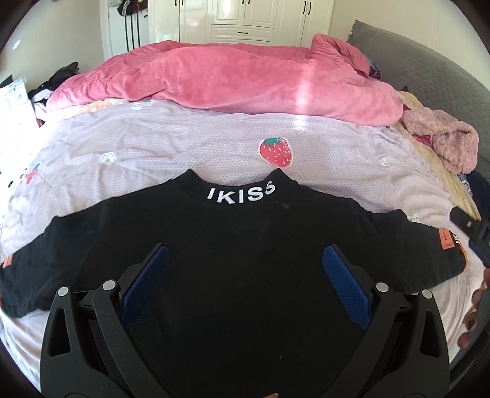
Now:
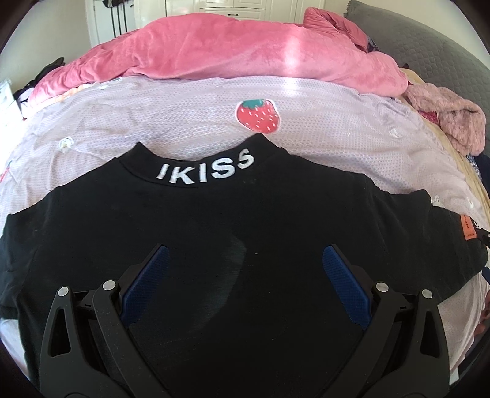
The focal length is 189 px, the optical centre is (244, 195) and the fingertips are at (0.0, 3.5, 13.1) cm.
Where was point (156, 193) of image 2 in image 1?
[205, 209]
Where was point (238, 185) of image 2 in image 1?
[265, 206]
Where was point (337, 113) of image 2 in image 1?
[336, 148]
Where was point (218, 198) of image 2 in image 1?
[252, 214]
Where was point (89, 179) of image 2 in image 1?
[148, 194]
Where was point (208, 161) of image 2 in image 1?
[245, 188]
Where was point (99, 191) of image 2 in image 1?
[159, 205]
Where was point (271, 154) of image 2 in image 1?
[287, 184]
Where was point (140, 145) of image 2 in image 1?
[190, 171]
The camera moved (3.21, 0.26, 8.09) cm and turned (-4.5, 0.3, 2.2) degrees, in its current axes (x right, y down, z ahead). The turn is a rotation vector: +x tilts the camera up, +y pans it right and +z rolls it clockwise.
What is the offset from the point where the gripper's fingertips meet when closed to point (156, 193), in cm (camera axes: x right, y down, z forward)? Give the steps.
Same point in image 1: (205, 209)
Lens distortion: too large to triangulate
Depth ≈ 15.7 cm
Right of the camera ≈ -8.0 cm
Down from the camera ≈ -0.1 cm
Offset = (right, down, depth) - fingertips = (-8.0, -0.1, 15.7) - (0.0, 3.5, 13.1) = (-8.0, -3.6, 2.6) cm
Between the fingers? no
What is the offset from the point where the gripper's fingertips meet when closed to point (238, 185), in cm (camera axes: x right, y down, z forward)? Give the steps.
Same point in image 1: (265, 206)
Lens distortion: small
With the camera's turn undone = (265, 206) rotated by (4.5, -0.3, -2.2) degrees = (264, 190)
Parallax in x = 264 - 238 = 26 px
Pixels from centre = 264 - 244 = 20 px
Depth = (focal length * move right - pixels from centre * move ahead) / parallax = (189 * 3.21 - 20 * 8.09) / 26 = (606.69 - 161.8) / 26 = 444.89 / 26 = 17.1 cm
Right of the camera = (x - centre x) * depth / focal length = (238 - 244) * 17.1 / 189 = -0.5 cm
Down from the camera = (y - centre y) * depth / focal length = (185 - 195) * 17.1 / 189 = -0.9 cm
Offset = (right, down, depth) - fingertips = (-0.5, -0.9, 17.1) - (0.0, 3.5, 13.1) = (-0.5, -4.4, 4.0) cm
Between the fingers? no
